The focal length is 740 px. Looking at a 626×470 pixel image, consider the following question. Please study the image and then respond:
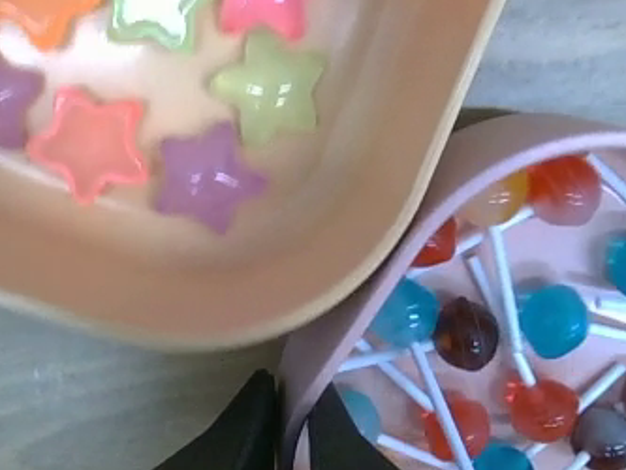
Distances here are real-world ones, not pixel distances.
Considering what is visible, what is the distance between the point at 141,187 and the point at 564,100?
0.294 feet

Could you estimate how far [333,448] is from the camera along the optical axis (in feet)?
0.32

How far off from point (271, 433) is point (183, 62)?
0.07 metres

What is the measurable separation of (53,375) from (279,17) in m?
0.09

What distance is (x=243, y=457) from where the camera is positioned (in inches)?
3.74

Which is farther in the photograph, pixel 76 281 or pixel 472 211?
pixel 472 211

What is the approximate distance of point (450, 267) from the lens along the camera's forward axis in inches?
6.26

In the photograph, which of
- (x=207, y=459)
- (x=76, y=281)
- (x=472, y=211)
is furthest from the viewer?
(x=472, y=211)

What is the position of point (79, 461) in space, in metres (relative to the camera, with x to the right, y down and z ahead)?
(-0.053, 0.051, 0.163)

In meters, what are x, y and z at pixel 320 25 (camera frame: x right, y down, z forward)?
(0.001, -0.039, 0.143)

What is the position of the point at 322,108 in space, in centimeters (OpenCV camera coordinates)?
(0.2, -2.4, 14.6)

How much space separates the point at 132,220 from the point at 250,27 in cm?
4.4

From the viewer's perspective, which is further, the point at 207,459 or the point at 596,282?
the point at 596,282

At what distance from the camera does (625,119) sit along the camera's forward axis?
0.16m

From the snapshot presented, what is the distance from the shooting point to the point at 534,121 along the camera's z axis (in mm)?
145

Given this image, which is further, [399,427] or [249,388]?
[399,427]

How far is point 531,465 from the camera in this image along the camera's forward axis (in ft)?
0.55

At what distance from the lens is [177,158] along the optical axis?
144 mm

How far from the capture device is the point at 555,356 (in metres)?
0.16

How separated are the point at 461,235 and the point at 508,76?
0.112 feet

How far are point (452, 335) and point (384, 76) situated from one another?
0.182ft

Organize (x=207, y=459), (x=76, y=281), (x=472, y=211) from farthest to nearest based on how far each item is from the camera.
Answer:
(x=472, y=211) > (x=76, y=281) > (x=207, y=459)

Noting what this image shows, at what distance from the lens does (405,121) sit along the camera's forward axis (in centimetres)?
12.9
